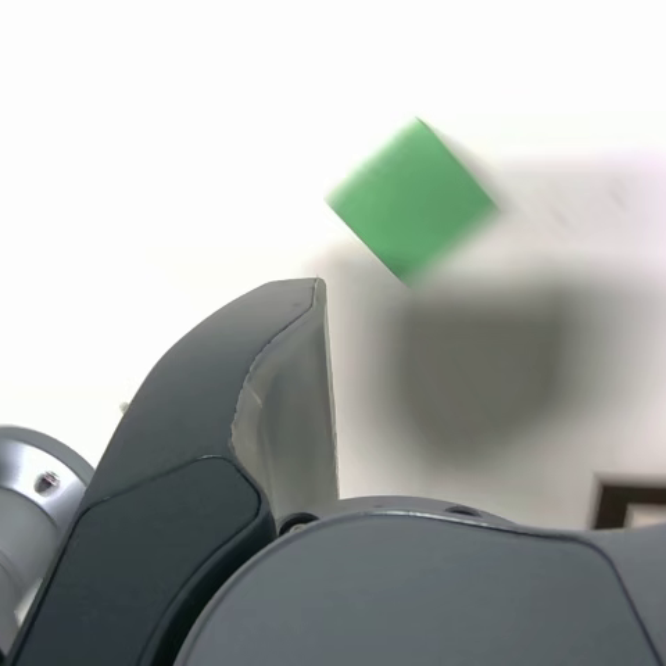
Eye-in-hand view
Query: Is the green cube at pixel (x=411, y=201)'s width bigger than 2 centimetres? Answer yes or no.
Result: Yes
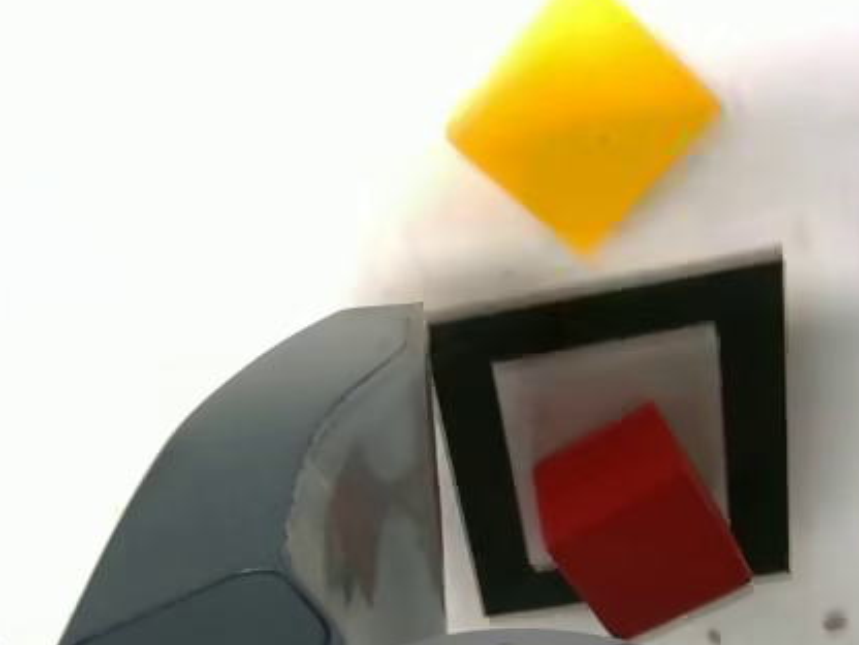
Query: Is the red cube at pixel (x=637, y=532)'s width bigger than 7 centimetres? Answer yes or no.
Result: No
